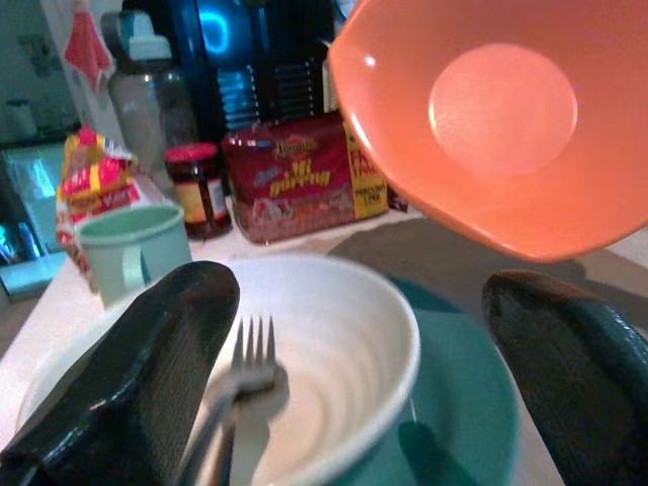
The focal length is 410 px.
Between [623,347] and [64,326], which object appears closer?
[623,347]

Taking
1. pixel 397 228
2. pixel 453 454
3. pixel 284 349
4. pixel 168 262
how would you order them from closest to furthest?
pixel 453 454 < pixel 284 349 < pixel 168 262 < pixel 397 228

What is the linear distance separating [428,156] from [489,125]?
1.88 inches

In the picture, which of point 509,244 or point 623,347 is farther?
point 509,244

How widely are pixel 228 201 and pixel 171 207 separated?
0.581 feet

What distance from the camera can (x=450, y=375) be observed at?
0.701 ft

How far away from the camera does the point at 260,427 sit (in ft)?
0.66

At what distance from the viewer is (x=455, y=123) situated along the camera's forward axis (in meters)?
0.26

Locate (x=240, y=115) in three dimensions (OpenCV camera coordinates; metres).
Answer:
(-0.126, -0.188, 0.610)

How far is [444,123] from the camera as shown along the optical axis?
0.26m

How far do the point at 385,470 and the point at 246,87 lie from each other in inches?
21.84

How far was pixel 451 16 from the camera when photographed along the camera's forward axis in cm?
26.0

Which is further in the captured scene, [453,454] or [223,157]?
[223,157]

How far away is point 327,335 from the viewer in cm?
22.6

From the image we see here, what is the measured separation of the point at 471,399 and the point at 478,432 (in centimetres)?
1.9

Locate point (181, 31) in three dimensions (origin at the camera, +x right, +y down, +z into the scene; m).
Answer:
(-0.191, -0.280, 0.543)

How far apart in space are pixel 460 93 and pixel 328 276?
147mm

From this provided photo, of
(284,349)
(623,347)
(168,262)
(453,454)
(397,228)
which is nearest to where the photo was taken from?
(623,347)

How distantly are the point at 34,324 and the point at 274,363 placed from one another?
253mm

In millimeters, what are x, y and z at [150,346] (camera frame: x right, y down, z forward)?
(-27, 16, 63)

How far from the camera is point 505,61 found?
0.27 metres

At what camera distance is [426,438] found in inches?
7.30

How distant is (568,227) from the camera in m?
0.21
